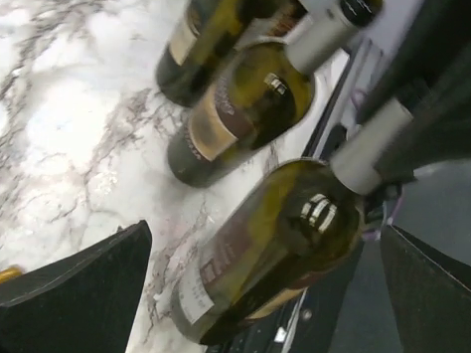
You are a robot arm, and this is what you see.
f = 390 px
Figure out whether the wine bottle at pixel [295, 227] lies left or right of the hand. Confirmed: right.
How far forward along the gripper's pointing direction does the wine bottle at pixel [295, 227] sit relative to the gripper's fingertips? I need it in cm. 4.3 centimetres in the pointing direction.
